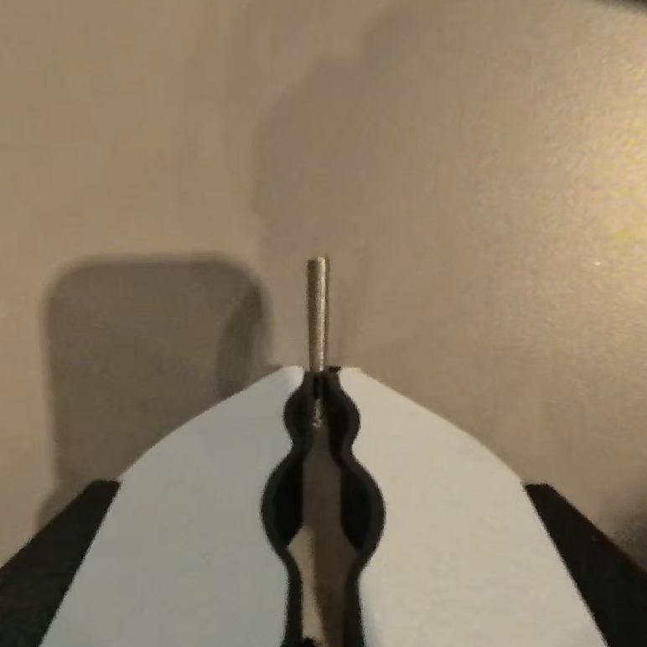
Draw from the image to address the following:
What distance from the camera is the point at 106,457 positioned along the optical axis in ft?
0.518

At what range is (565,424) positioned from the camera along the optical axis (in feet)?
0.460

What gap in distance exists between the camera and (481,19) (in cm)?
13.7

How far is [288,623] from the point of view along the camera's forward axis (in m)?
0.071

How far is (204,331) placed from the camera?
0.497ft

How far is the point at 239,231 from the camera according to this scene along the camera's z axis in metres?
0.148

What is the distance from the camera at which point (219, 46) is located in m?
0.145
